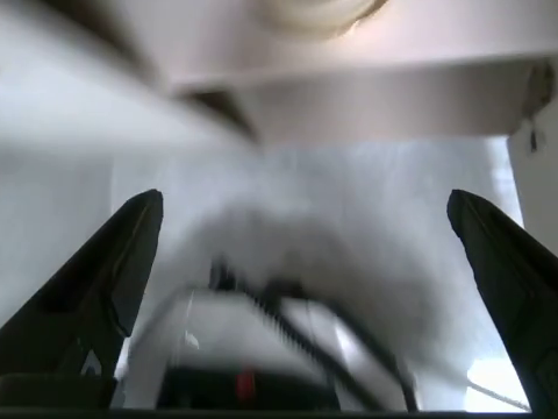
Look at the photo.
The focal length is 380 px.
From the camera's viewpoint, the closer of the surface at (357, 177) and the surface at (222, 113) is the surface at (222, 113).
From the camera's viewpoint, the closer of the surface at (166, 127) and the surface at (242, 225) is the surface at (166, 127).
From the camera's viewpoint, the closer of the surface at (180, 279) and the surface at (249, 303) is the surface at (249, 303).
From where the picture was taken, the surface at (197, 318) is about 58.0 centimetres away.
